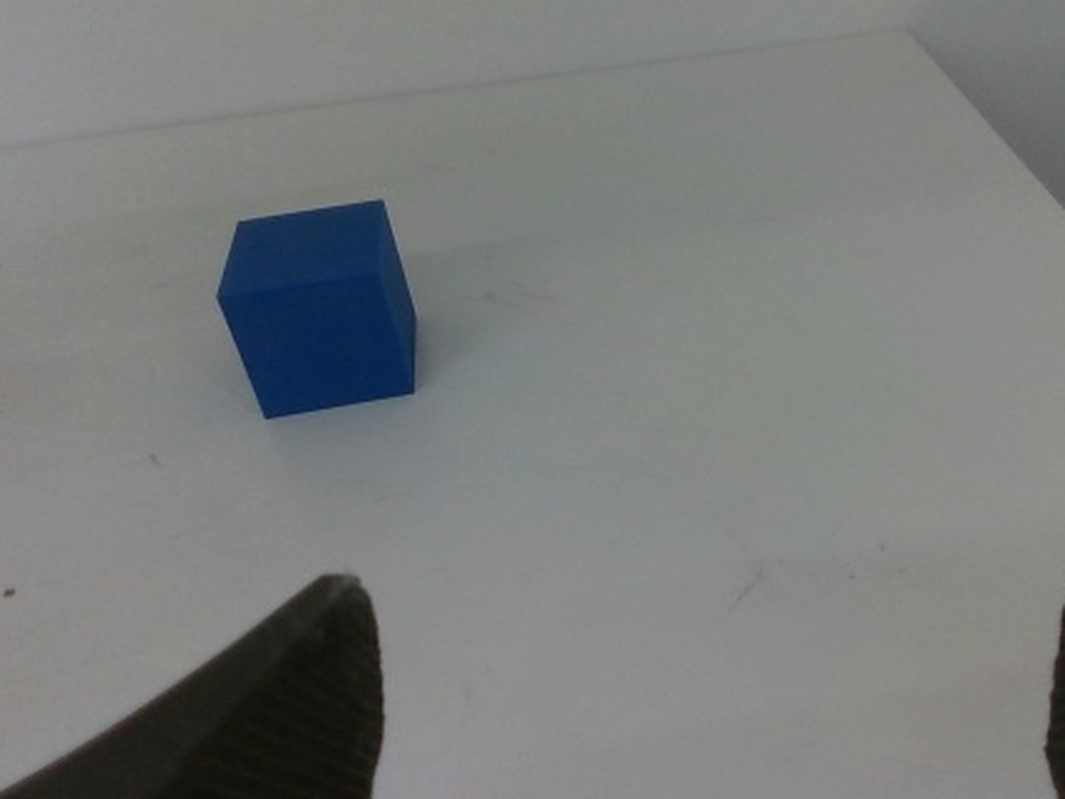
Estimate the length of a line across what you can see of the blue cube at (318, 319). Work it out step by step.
Physical size ≈ 7.1 cm
Opposite edges: (300, 211), (333, 409)
Size in pixels = sqrt((333 - 300)^2 + (409 - 211)^2) = 201 px
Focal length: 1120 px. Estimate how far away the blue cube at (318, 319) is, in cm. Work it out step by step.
Distance from the camera = focal length * physical size / size in pixels = 1120 * 7.1 / 201 = 39.6 cm
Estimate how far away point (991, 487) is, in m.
0.33
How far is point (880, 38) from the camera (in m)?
0.63
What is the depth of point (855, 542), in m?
0.32
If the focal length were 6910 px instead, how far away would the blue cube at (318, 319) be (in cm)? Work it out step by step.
Distance from the camera = focal length * physical size / size in pixels = 6910 * 7.1 / 201 = 244.1 cm
